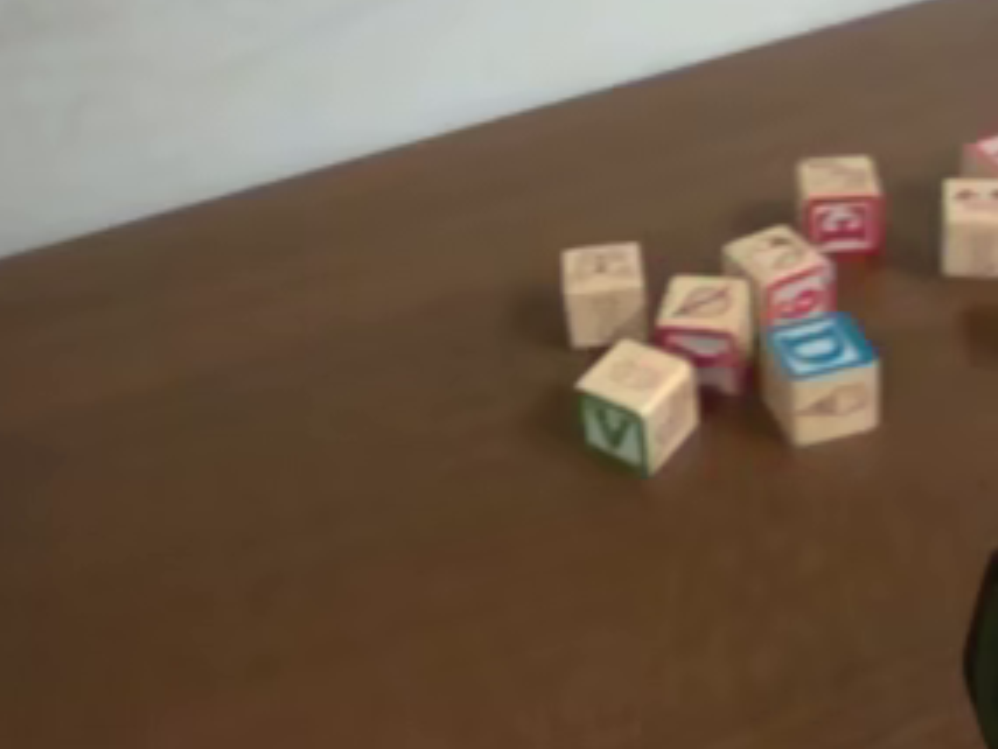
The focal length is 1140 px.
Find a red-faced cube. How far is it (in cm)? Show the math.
Position in the image: (842, 190)
Endpoints: (840, 159), (840, 253)
Span in the image = 253 - 159 = 94 px
Real span ~ 3.9 cm
Depth = focal length * real span / span in the image = 1140 * 3.9 / 94 = 47.3 cm
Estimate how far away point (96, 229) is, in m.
0.627
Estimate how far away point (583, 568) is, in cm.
36.9
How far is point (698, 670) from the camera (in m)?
0.329
